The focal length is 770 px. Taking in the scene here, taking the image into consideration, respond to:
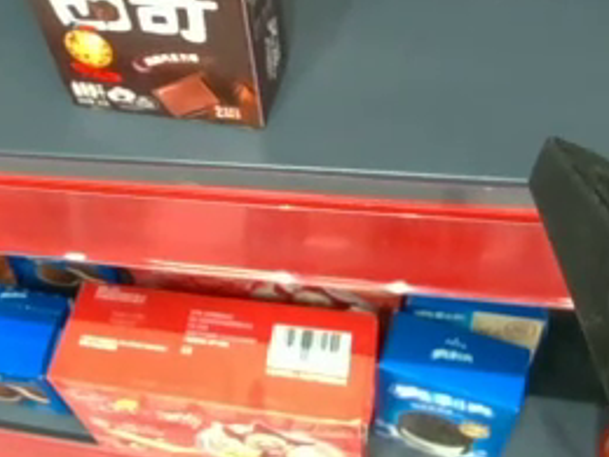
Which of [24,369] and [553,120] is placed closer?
[553,120]

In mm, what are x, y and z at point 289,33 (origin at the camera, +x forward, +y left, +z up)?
(352, 8, 89)

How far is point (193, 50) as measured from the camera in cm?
28.9

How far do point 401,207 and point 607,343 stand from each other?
0.19 m

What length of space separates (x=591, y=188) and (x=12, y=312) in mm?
636

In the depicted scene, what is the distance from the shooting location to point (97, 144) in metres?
0.32

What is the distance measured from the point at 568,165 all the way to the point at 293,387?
44.5 centimetres

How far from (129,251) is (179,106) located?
0.07 meters

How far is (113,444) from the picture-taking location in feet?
2.18

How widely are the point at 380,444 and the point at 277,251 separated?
0.40 metres

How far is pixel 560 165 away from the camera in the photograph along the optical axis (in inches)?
4.78

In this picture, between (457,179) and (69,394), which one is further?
(69,394)

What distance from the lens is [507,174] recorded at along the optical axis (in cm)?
29.9

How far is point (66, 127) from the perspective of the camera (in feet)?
1.08

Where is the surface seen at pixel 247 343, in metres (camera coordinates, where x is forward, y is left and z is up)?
(0.565, 0.044, -0.084)

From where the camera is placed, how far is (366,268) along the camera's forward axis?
0.32 meters

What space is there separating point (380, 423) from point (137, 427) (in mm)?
200

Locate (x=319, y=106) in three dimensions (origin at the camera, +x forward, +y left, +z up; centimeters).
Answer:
(32.5, -0.5, 5.1)

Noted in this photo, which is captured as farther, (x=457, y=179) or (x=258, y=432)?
(x=258, y=432)

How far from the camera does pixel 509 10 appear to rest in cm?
34.9

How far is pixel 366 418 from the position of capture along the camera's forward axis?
53.7 cm
